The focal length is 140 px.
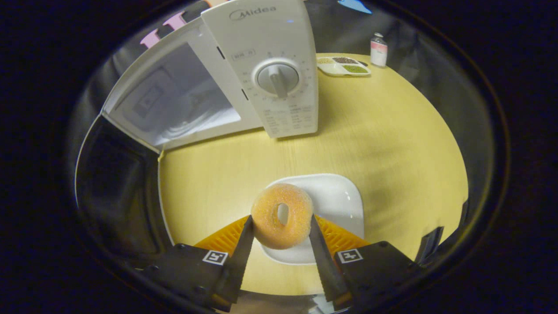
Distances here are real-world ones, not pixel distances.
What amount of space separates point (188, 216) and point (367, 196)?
1.088 ft

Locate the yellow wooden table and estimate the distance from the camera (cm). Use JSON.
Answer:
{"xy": [394, 144], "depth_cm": 19.0}

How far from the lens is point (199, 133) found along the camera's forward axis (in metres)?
0.257

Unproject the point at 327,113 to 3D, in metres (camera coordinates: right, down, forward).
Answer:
(0.094, -0.096, 0.249)

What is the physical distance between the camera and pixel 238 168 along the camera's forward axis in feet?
0.793

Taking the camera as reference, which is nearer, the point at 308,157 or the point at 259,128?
the point at 308,157

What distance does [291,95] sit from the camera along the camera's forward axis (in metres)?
0.150

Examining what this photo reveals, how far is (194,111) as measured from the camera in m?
0.249

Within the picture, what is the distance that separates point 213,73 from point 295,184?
0.691ft

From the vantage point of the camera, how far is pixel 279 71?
111 millimetres

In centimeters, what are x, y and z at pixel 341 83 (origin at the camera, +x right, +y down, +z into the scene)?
(15.4, -20.8, 28.0)

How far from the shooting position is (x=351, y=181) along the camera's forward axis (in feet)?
0.613

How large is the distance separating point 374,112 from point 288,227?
0.922 ft

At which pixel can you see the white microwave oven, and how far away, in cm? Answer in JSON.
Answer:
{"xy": [261, 68], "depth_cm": 11.0}

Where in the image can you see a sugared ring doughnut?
[282,216]

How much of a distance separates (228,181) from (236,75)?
0.192 meters

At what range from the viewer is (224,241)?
0.270ft

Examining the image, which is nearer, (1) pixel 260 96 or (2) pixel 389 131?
(1) pixel 260 96

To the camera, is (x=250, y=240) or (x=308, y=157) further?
(x=308, y=157)

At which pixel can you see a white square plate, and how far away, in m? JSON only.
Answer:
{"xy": [339, 198], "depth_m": 0.177}

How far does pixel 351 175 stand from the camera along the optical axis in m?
0.190
